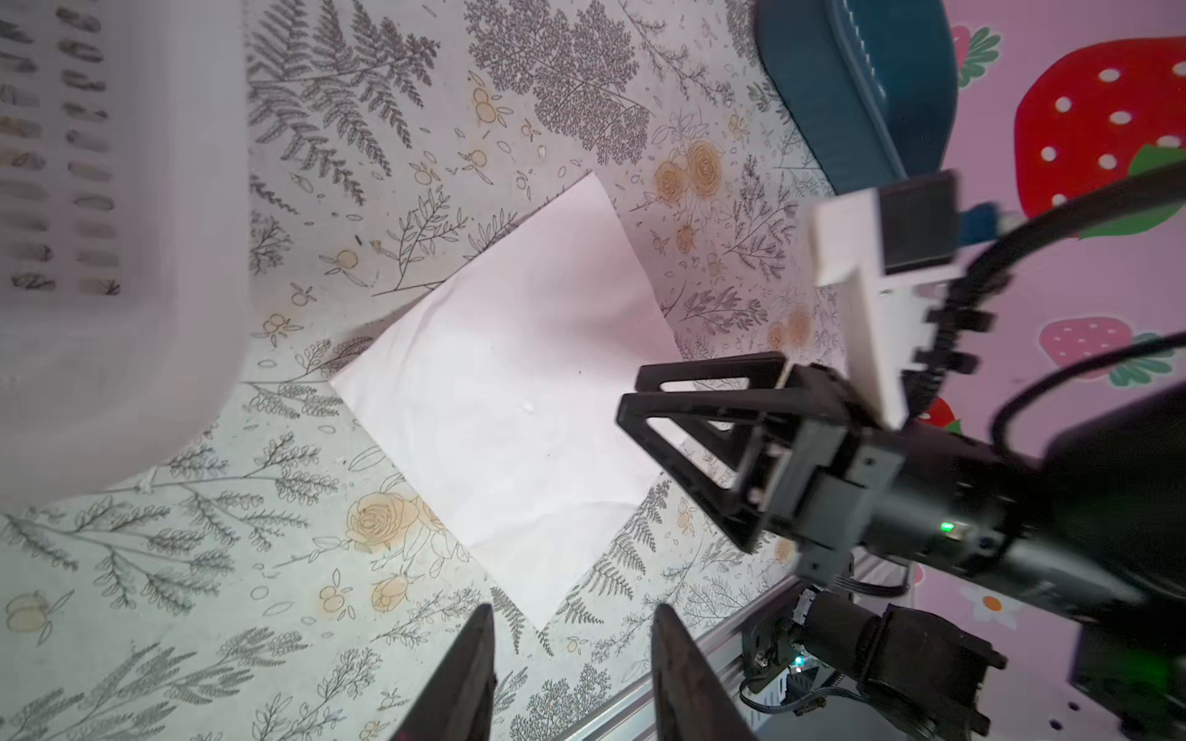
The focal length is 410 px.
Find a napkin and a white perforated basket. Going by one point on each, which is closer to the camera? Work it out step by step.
Napkin: pixel (483, 392), depth: about 23.9 cm
White perforated basket: pixel (121, 78), depth: about 15.4 cm
Depths: 15.4 < 23.9
Answer: white perforated basket
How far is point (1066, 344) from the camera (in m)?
0.477
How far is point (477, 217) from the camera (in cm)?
23.2
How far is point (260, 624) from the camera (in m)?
0.192
